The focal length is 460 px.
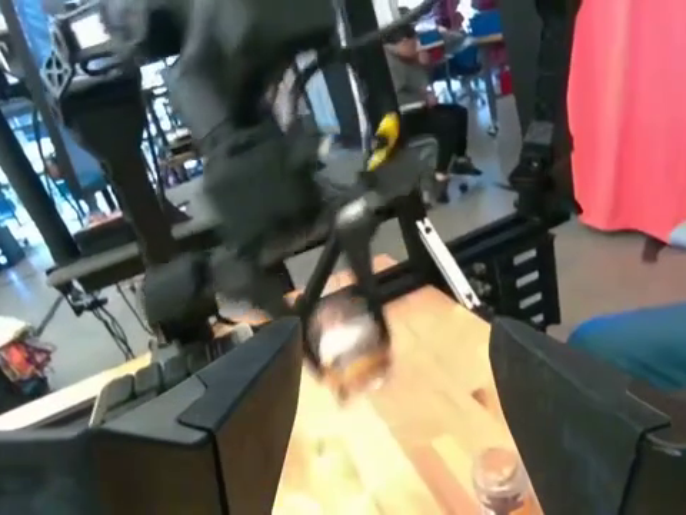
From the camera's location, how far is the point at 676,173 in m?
1.732

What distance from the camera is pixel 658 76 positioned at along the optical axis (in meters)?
1.663

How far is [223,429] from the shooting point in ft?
0.205

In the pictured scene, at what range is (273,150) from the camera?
26.0 centimetres

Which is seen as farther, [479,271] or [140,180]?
[479,271]

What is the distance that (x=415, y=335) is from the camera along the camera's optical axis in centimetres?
61.9

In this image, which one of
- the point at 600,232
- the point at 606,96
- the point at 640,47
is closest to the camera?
the point at 640,47

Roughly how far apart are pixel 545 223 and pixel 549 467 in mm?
764

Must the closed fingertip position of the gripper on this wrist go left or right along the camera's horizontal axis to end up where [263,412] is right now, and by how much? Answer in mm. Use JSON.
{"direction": "left", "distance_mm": 26}

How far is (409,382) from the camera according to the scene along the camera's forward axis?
1.764 feet

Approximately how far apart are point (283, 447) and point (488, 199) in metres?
3.566

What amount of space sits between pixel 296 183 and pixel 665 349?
67.4cm

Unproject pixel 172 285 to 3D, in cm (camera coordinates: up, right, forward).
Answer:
(-3.4, -20.6, 56.5)

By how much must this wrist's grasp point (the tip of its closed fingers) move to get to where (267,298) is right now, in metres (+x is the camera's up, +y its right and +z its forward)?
(-0.004, -0.058, 0.170)

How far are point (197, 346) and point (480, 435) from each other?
1.229 ft

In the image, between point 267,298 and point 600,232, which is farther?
point 600,232

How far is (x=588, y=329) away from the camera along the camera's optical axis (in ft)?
2.534

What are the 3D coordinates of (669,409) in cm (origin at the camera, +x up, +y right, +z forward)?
(-2.1, 4.4, 6.1)

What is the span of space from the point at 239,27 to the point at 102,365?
2882 mm

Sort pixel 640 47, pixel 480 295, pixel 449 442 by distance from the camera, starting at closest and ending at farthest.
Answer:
1. pixel 449 442
2. pixel 480 295
3. pixel 640 47

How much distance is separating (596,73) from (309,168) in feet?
6.802

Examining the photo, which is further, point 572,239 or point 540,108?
point 572,239

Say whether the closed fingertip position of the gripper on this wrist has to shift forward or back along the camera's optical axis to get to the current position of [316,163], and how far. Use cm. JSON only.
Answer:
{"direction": "forward", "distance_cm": 15.3}

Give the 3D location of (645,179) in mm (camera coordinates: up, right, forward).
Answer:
(322, 1248, 1868)

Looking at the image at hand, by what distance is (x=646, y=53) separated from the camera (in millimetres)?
1671

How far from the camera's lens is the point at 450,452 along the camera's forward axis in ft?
1.415

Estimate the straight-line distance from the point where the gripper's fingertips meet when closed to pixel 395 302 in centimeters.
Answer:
61.3
